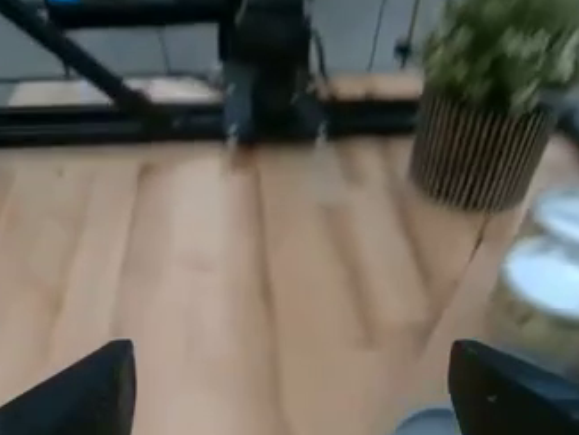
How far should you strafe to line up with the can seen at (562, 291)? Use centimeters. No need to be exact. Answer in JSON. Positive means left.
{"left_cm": -16}

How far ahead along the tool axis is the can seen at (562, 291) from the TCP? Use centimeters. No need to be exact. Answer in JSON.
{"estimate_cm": 19}

